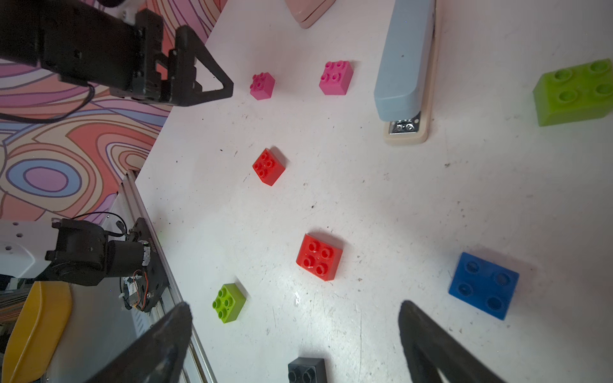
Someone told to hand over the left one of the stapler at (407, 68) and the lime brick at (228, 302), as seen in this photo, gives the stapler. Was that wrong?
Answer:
yes
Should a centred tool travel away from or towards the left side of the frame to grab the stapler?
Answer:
away from
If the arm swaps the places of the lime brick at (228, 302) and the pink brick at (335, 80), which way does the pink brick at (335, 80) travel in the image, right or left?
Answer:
left
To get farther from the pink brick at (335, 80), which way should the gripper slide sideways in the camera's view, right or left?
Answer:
left
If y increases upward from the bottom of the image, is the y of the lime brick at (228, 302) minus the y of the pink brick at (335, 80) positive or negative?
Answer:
negative
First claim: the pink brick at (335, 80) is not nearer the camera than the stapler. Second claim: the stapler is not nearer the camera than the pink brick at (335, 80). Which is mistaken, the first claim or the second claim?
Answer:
the second claim
